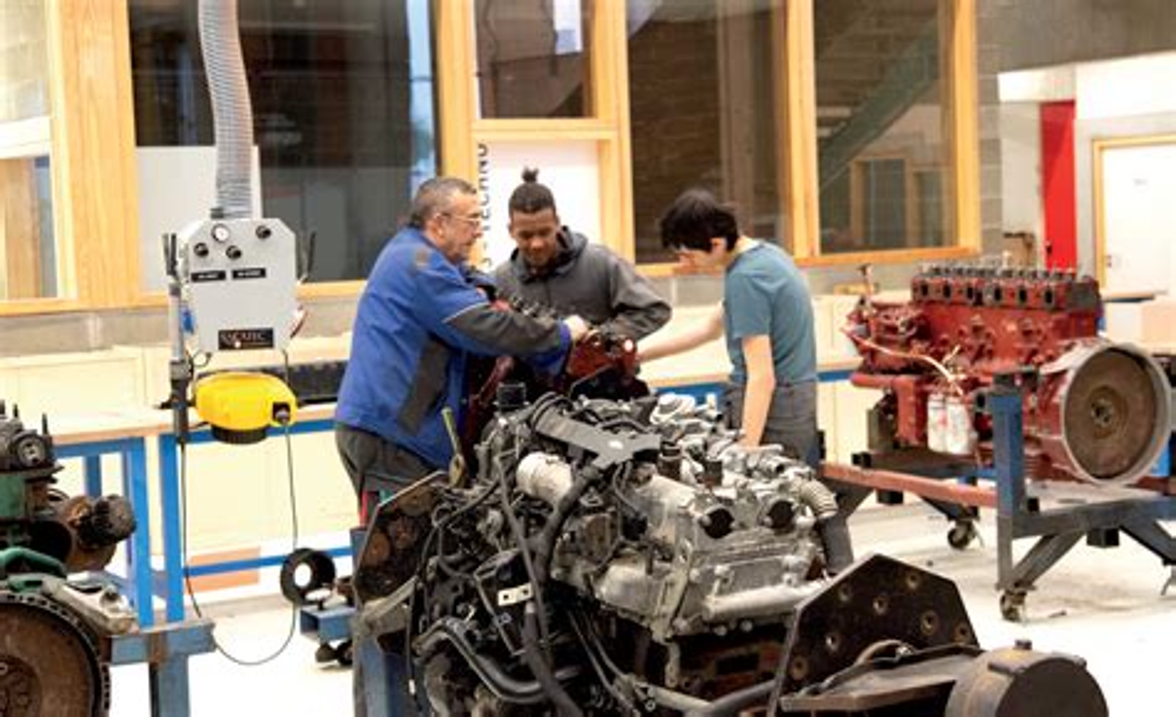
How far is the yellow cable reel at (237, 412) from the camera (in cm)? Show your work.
Opposite edges: (192, 406), (297, 406)
Actual size ≈ 24.3 cm
Size in pixels = 297 − 192 = 105 px
Focal length ≈ 1810 px
Distance from the camera = focal length × actual size ÷ size in pixels = 1810 × 24.3 ÷ 105 = 418.9 cm
